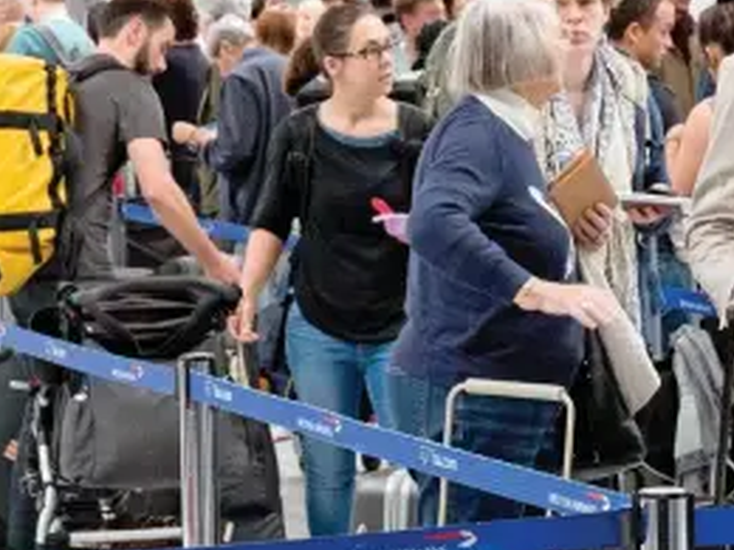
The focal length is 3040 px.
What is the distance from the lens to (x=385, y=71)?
6.68 meters

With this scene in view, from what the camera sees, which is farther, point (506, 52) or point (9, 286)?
point (9, 286)

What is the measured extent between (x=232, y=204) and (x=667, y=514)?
18.5 feet

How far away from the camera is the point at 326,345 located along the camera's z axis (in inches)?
265

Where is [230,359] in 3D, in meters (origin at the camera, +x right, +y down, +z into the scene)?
(-0.32, 0.20, 7.11)

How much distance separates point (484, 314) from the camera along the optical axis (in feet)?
18.7

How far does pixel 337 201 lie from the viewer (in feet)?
22.0

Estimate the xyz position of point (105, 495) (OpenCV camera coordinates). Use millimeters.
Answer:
(-607, 513, 7107)

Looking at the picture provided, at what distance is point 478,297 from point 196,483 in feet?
2.07

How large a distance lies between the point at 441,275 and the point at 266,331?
193 cm

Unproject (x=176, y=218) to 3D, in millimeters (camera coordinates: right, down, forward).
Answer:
(-491, -146, 7874)

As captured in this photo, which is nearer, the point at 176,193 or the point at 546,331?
the point at 546,331

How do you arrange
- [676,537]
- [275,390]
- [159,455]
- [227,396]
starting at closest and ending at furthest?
[676,537]
[227,396]
[159,455]
[275,390]

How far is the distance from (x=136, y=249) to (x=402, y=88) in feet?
9.58

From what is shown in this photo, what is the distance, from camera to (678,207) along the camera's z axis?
633 cm

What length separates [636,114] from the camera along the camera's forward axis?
6539 mm

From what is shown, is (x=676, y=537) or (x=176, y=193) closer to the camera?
(x=676, y=537)

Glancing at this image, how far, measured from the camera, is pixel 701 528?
403 centimetres

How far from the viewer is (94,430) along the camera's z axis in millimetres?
6768

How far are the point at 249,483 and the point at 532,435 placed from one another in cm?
126

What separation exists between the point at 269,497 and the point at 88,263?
4.84 ft

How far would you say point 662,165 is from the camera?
6.70 metres

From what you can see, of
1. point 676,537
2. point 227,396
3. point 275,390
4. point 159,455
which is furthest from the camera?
point 275,390
